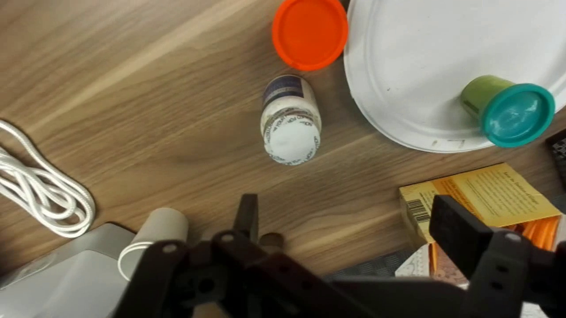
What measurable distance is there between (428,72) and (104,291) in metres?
0.36

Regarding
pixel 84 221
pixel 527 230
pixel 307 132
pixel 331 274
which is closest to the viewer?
pixel 307 132

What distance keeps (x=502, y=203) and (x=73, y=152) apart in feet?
1.34

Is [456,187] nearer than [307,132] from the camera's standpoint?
No

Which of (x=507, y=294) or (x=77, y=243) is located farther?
(x=77, y=243)

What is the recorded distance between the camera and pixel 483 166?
0.34 metres

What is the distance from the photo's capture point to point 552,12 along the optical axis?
259 mm

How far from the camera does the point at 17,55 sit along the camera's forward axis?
27.3 cm

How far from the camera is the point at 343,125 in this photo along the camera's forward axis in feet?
1.02

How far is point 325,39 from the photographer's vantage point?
0.22m

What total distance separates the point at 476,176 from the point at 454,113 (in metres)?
0.07

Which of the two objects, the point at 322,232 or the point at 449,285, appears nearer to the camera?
the point at 449,285

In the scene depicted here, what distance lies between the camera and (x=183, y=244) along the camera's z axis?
111 mm

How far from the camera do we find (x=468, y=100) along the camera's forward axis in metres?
0.28

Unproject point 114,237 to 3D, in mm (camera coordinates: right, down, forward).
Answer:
(-186, 84, 353)

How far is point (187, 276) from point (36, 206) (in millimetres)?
316

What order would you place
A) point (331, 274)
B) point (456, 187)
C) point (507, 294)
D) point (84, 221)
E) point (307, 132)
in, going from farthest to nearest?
point (331, 274) > point (84, 221) > point (456, 187) > point (307, 132) > point (507, 294)

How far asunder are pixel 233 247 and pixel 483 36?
0.28 m

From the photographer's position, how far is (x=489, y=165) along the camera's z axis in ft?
1.11

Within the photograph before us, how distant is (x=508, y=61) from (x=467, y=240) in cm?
22.6

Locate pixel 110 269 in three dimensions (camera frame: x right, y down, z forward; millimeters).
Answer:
(-174, 108, 323)

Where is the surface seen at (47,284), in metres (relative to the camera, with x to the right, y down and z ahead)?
(-0.223, 0.116, 0.305)

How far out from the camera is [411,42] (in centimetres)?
27.1
